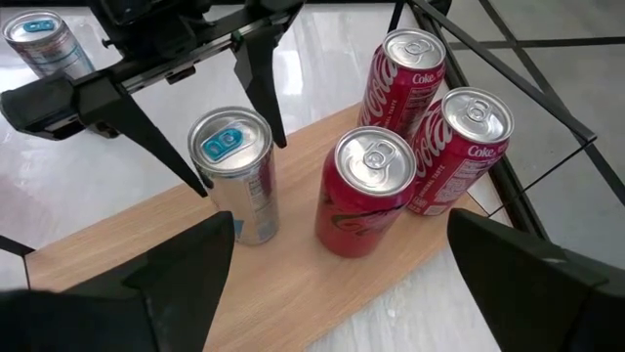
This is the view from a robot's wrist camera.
Of the two, the surface at x=561, y=277 and the surface at x=293, y=271, the one nearest the camera is the surface at x=561, y=277.
In camera coordinates, the surface at x=506, y=199 has a depth of 38.6 centimeters.
Comparing how far the surface at x=273, y=120 and the surface at x=369, y=97 are from the camera, the nearer is the surface at x=273, y=120.
The surface at x=42, y=65 has a depth from the camera of 32.0 centimeters.
The surface at x=549, y=24 appears at a camera distance of 212.1 centimeters.
From the surface at x=273, y=120 to the surface at x=369, y=97 it is 11.3 centimeters.
